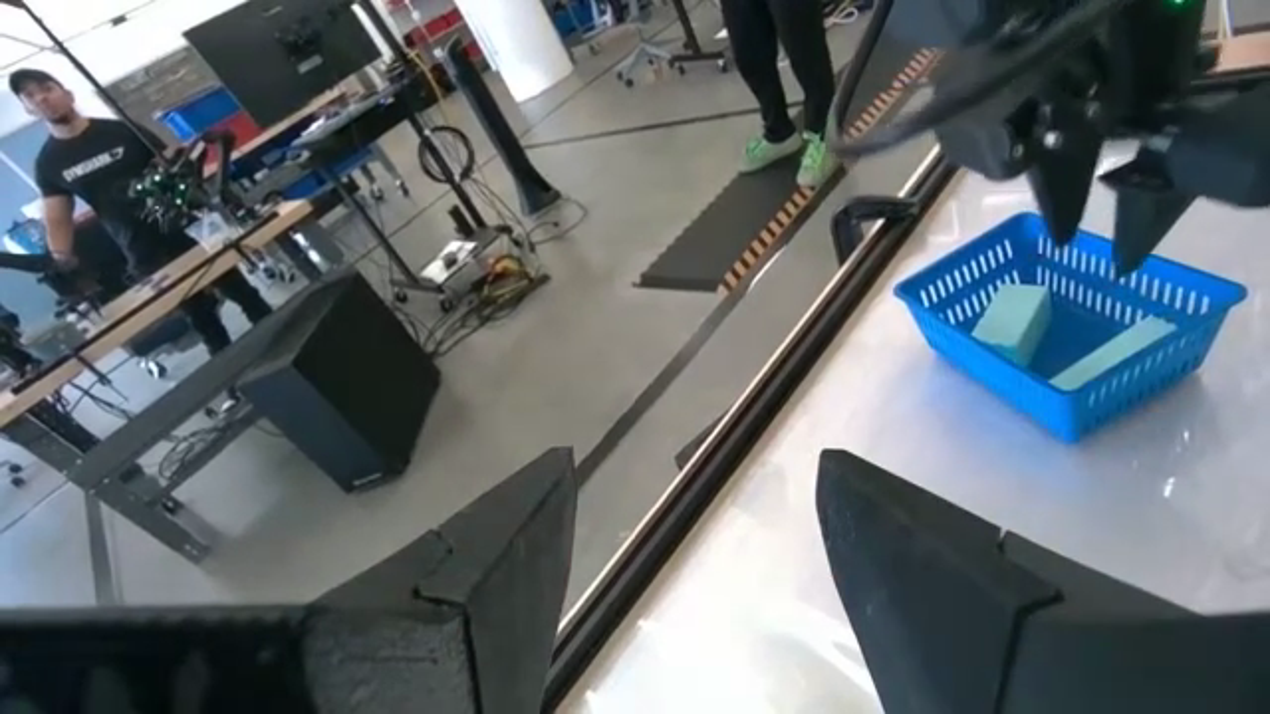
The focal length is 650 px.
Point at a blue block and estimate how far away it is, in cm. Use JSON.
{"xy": [1013, 326], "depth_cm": 41.5}
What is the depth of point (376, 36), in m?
2.888
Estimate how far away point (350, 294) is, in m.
2.427
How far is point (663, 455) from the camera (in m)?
1.787
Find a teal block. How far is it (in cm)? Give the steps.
Pixel: (1153, 328)
Endpoints: (1057, 388), (1163, 321)
Apparent size = sqrt((1163 - 1057)^2 + (388 - 321)^2) = 125 px
Actual size: about 7.3 cm
Distance = focal length * actual size / apparent size = 650 * 7.3 / 125 = 38.0 cm
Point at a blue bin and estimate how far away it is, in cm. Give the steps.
Pixel: (1171, 290)
Endpoints: (975, 240), (1177, 380)
Apparent size = sqrt((1177 - 975)^2 + (380 - 240)^2) = 246 px
Actual size: about 15.2 cm
Distance = focal length * actual size / apparent size = 650 * 15.2 / 246 = 40.2 cm
